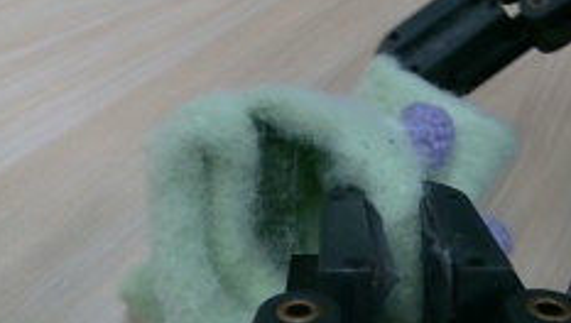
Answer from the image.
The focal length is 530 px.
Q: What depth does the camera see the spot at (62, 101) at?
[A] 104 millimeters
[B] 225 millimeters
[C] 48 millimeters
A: [B] 225 millimeters
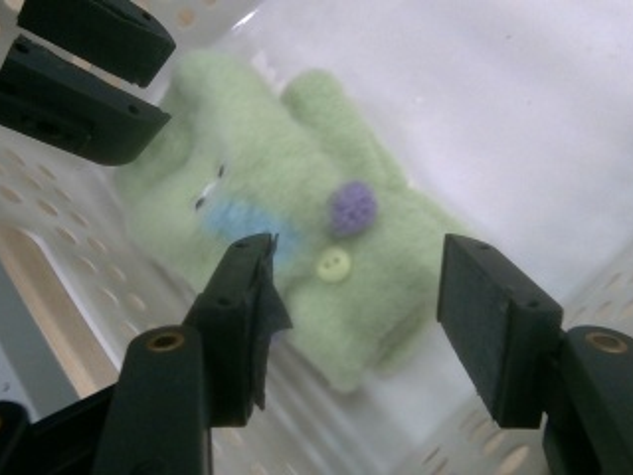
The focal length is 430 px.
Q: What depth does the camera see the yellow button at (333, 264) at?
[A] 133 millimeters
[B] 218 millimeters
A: [A] 133 millimeters
